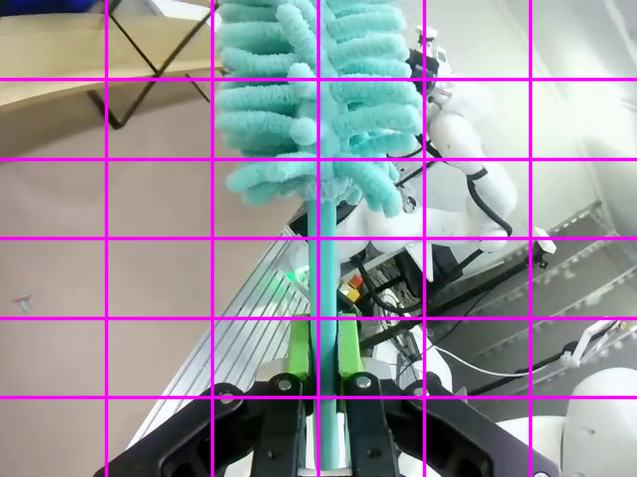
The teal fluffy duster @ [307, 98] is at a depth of 11 cm.
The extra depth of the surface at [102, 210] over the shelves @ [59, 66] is 16 cm.
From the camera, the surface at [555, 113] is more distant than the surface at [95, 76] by 246 cm.
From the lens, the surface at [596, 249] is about 290 cm away.
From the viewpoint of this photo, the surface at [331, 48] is 11 cm away.
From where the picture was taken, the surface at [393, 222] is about 100 cm away.
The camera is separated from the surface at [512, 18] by 257 cm.
